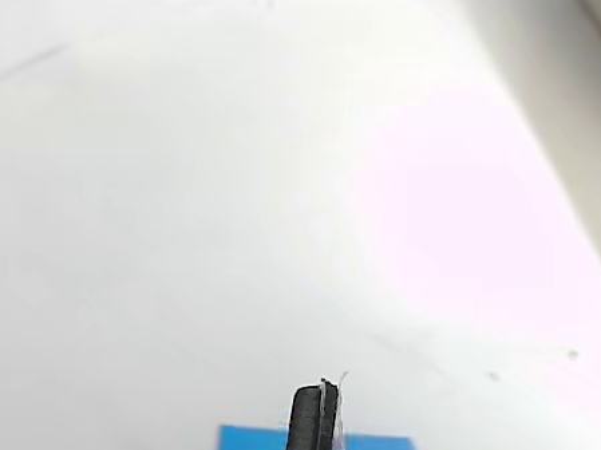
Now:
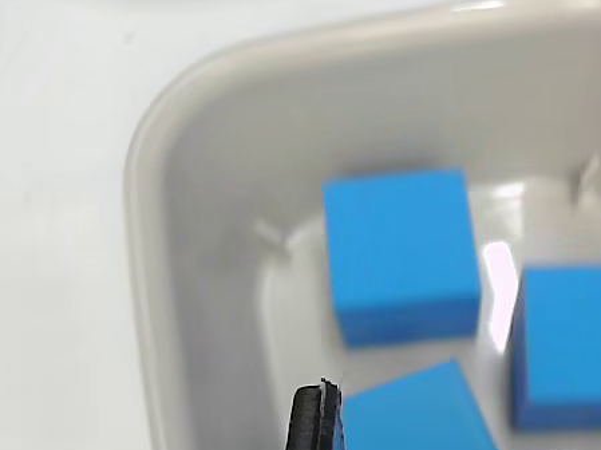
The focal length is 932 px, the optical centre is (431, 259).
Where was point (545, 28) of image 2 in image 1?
out of view
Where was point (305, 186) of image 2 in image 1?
out of view
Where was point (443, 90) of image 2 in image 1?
out of view
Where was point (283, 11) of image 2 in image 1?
out of view
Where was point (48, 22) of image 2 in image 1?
out of view
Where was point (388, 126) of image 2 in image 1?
out of view
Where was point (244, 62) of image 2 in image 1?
out of view
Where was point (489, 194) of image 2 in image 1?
out of view
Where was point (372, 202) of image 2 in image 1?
out of view
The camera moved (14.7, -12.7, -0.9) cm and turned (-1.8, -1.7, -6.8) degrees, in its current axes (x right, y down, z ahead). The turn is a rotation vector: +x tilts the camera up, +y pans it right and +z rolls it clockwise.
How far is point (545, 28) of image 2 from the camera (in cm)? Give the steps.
Match in image 1: out of view, so can't triangulate
Depth by eye ≈ 29.5 cm
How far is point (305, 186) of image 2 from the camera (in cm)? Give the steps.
Match in image 1: out of view, so can't triangulate
Depth by eye ≈ 33.8 cm
